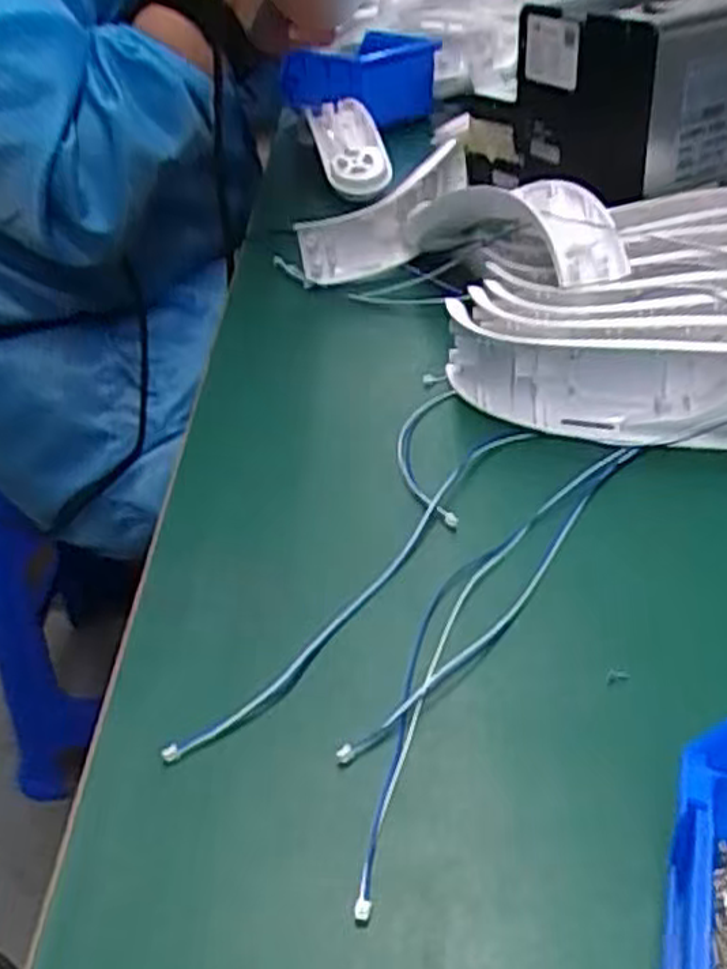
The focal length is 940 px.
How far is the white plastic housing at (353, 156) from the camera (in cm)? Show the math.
Endpoints: (335, 102), (370, 201)
Physical size ≈ 8.8 cm
Apparent size = √((370 - 335)² + (201 - 102)²) = 105 px
Distance from the camera = focal length × physical size / apparent size = 940 × 8.8 / 105 = 78.8 cm
